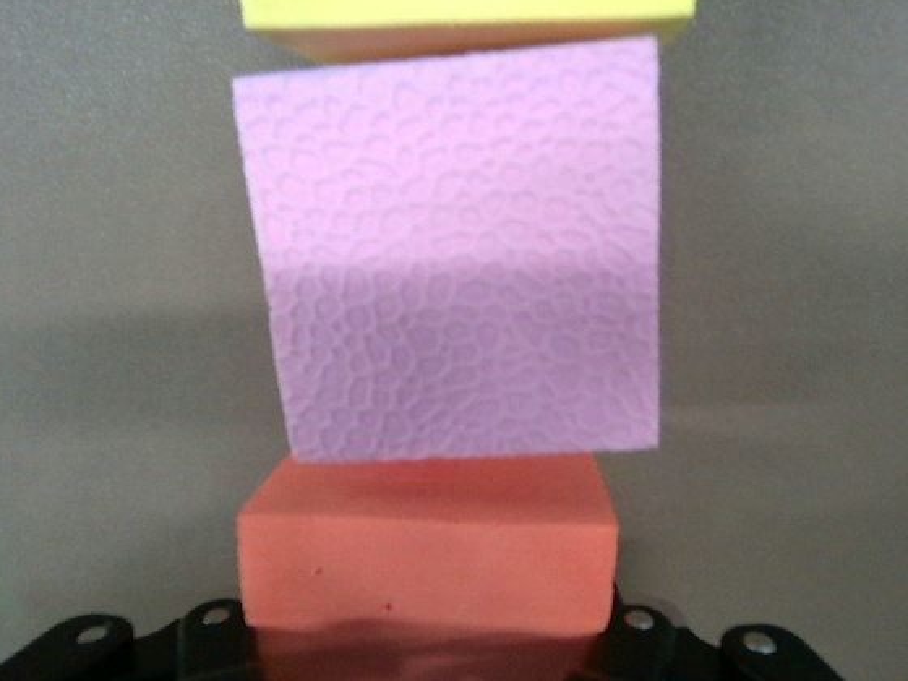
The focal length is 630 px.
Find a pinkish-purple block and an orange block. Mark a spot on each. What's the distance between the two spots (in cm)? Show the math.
Pinkish-purple block: pixel (456, 209), depth: about 9.1 cm
Orange block: pixel (500, 542), depth: about 10.4 cm
Offset in the image plane: about 5.3 cm
Depth offset = 10.4 - 9.1 = 1.3 cm
Straight-line distance = sqrt(offset in the image plane^2 + depth offset^2) = sqrt(5.3^2 + 1.3^2) = 5.5 cm
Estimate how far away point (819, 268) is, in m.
0.15
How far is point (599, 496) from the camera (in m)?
0.12
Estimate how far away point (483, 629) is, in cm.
10.7
